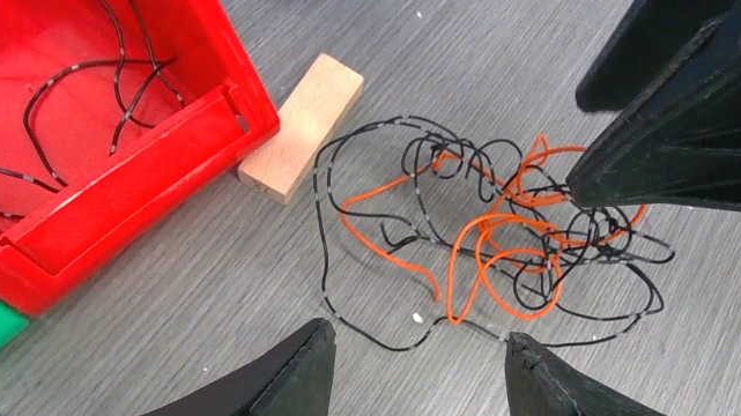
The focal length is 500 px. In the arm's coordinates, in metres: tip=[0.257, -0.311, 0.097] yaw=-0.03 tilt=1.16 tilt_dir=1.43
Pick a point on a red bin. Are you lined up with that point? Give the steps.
Red bin: pixel (29, 253)
Going straight down, the gripper lands at: (374, 367)
Offset right in the picture ≈ -0.124 m
Offset up in the picture ≈ 0.030 m
Picture right, in the arm's axes = (cos(yaw), sin(yaw)) = (cos(-0.03), sin(-0.03)) = (1.000, -0.030)
Picture up, in the arm's axes = (-sin(yaw), cos(yaw)) = (0.030, 1.000)
Move = offset right × picture right + offset up × picture up = -0.124 × (1.000, -0.030) + 0.030 × (0.030, 1.000) = (-0.123, 0.034) m
Target = tip + move = (0.257, -0.311) + (-0.123, 0.034) = (0.134, -0.277) m
Length of the move = √((-0.123)² + 0.034²) = 0.128 m
Lined up (within 0.02 m)? 0.128 ≥ 0.02, so no
